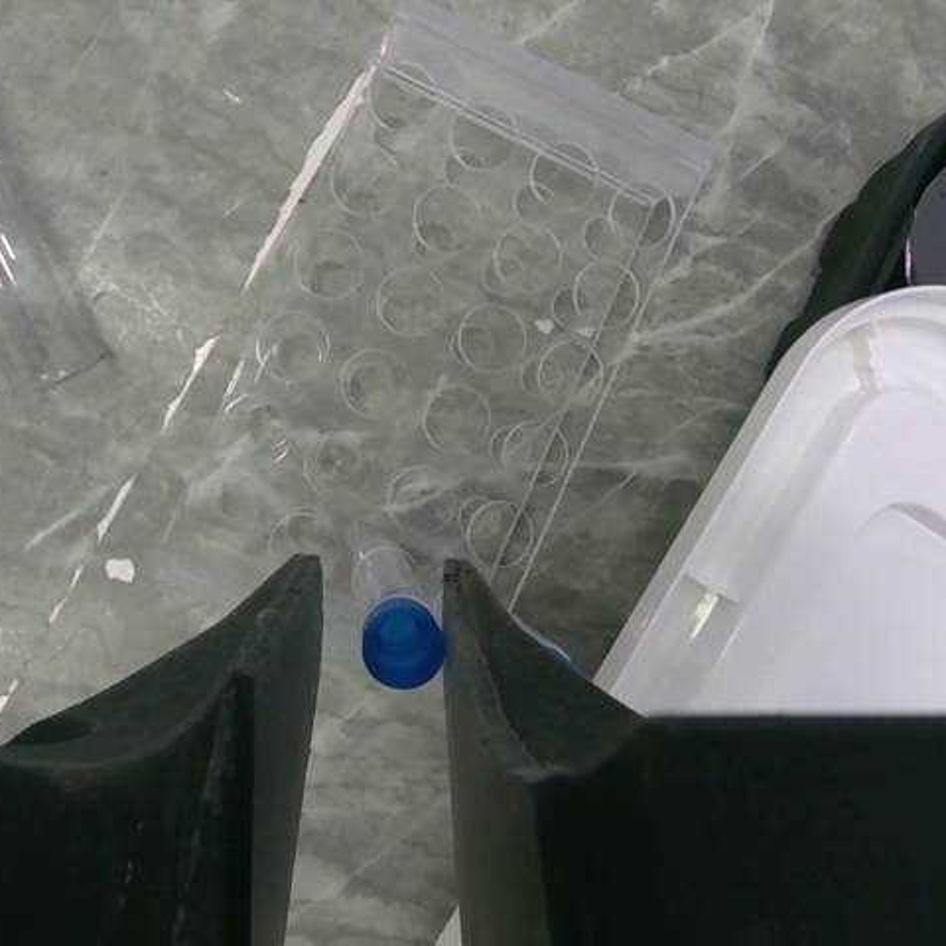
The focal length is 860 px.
Does nudging the blue-capped tube seen at x=401, y=639 on its right side, as the camera sees it, move it farther or closer, relative to the white lid seen at x=941, y=535?
A: farther
B: closer
A
If a pointer landed on the blue-capped tube seen at x=401, y=639 when it was meant for the white lid seen at x=941, y=535, which direction would correct it, right or left?
A: right
B: left
A
